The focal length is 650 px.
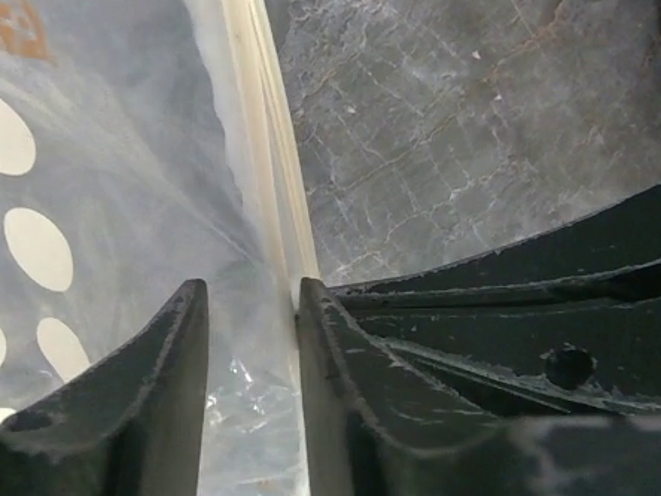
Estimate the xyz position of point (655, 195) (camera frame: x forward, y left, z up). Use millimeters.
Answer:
(127, -61, 10)

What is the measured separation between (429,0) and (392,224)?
0.113 metres

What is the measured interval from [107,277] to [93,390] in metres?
0.209

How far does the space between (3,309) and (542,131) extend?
276 mm

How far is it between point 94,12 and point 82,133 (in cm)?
5.5

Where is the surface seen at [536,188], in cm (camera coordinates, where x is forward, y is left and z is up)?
(34.5, -10.6, 3.1)

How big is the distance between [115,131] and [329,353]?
0.704 ft

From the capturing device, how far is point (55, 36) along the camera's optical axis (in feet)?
0.886

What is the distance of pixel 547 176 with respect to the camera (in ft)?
1.136

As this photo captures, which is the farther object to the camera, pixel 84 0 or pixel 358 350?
pixel 84 0

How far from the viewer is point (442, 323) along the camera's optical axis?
0.146 meters

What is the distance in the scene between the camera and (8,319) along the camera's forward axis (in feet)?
0.868

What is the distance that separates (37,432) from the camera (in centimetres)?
6.7

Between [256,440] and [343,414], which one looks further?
[256,440]

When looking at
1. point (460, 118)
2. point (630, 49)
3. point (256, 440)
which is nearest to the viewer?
point (256, 440)

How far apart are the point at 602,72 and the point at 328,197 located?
0.537ft

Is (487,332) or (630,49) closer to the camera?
(487,332)

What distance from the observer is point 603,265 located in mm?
129

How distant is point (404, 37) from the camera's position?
1.046ft

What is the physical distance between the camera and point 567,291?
133 mm

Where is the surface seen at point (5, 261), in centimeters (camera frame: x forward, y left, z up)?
(26.4, 14.0, -0.6)

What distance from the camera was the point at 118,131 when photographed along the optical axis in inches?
11.05

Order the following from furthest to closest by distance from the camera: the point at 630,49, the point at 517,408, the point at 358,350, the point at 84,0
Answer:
the point at 630,49 → the point at 84,0 → the point at 517,408 → the point at 358,350
